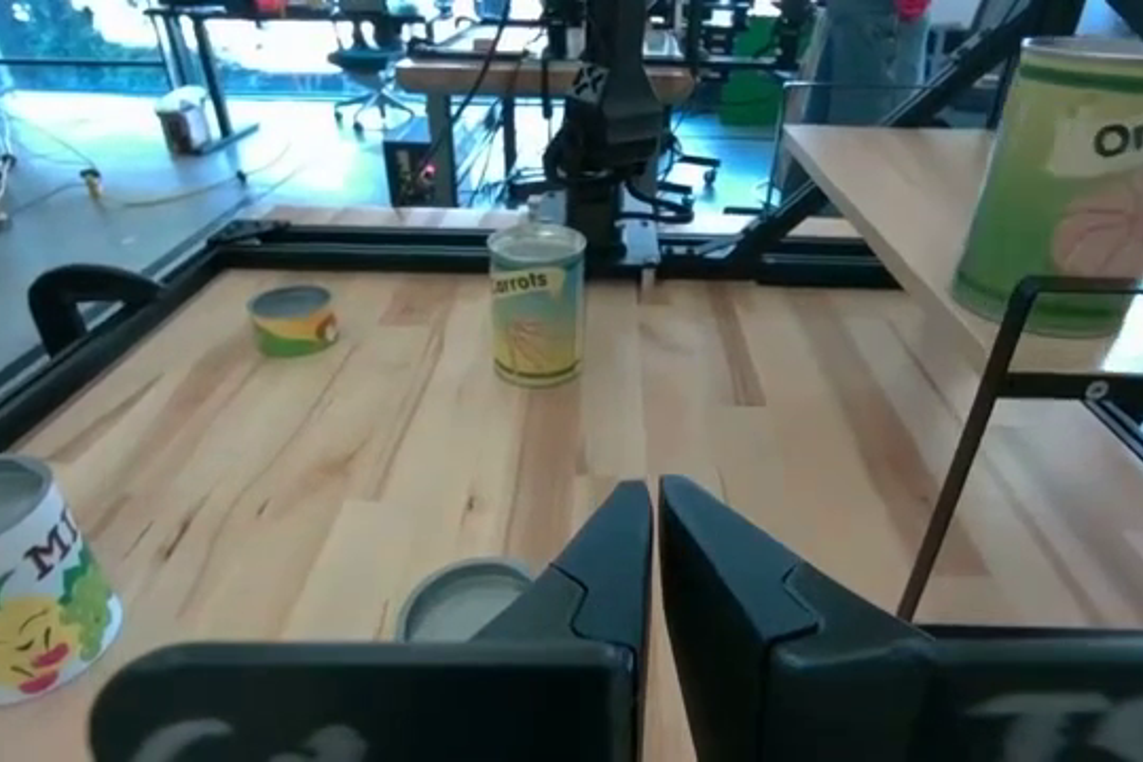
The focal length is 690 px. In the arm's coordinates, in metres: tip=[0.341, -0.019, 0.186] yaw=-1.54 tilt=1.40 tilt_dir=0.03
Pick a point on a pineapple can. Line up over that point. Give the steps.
Pineapple can: pixel (13, 610)
Going straight down, the gripper lands: below the image
Offset right in the image ≈ -0.232 m
Offset up in the image ≈ 0.099 m
Image right, in the arm's axes = (cos(yaw), sin(yaw)) = (cos(-1.54), sin(-1.54)) = (0.031, -1.000)
Image up, in the arm's axes = (-sin(yaw), cos(yaw)) = (1.000, 0.031)
Move = offset right × image right + offset up × image up = -0.232 × (0.031, -1.000) + 0.099 × (1.000, 0.031) = (0.092, 0.235) m
New position = tip + move = (0.341, -0.019) + (0.092, 0.235) = (0.433, 0.216) m
Distance to move = √(0.092² + 0.235²) = 0.252 m
Lined up to begin with (within 0.02 m)? 0.252 ≥ 0.02, so no
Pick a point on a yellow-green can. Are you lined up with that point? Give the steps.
Yellow-green can: pixel (534, 246)
Going straight down, the gripper lands: below the image
Offset right in the image ≈ -0.047 m
Offset up in the image ≈ 0.365 m
Image right, in the arm's axes = (cos(yaw), sin(yaw)) = (cos(-1.54), sin(-1.54)) = (0.031, -1.000)
Image up, in the arm's axes = (-sin(yaw), cos(yaw)) = (1.000, 0.031)
Move = offset right × image right + offset up × image up = -0.047 × (0.031, -1.000) + 0.365 × (1.000, 0.031) = (0.364, 0.058) m
New position = tip + move = (0.341, -0.019) + (0.364, 0.058) = (0.705, 0.039) m
Distance to move = √(0.364² + 0.058²) = 0.369 m
Lined up (within 0.02 m)? 0.369 ≥ 0.02, so no
